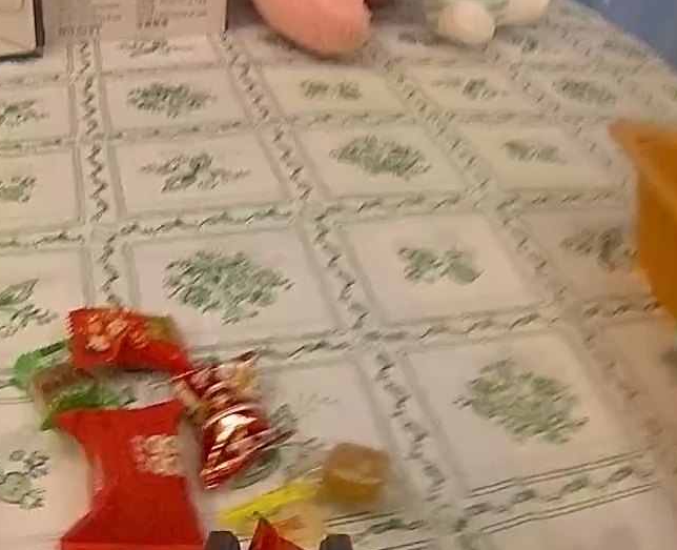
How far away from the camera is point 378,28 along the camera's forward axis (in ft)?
1.978

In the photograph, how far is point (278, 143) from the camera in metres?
0.436

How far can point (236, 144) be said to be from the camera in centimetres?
43.1

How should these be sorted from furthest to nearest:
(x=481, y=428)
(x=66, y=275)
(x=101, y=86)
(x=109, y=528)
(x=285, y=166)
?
(x=101, y=86) → (x=285, y=166) → (x=66, y=275) → (x=481, y=428) → (x=109, y=528)

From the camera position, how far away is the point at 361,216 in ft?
1.290

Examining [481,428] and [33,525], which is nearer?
[33,525]

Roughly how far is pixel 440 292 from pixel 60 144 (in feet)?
0.733

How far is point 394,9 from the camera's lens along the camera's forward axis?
64.5cm

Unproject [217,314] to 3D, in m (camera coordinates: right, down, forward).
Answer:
(-0.051, 0.017, 0.329)

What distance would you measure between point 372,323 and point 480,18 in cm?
32.9

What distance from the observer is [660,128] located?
387 mm

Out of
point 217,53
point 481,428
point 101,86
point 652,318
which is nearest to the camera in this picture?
point 481,428

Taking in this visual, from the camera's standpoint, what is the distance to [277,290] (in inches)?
13.57

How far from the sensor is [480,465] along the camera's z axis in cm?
28.3

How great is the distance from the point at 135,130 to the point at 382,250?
0.536 feet

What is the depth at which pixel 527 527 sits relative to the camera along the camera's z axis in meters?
0.264

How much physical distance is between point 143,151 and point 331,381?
185mm

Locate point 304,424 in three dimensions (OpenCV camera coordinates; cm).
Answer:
(-1.3, 5.5, 29.0)

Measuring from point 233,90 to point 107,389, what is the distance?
0.835 ft

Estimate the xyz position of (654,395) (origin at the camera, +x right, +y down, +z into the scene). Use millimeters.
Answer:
(140, 50, 324)

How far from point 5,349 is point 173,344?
2.82 inches
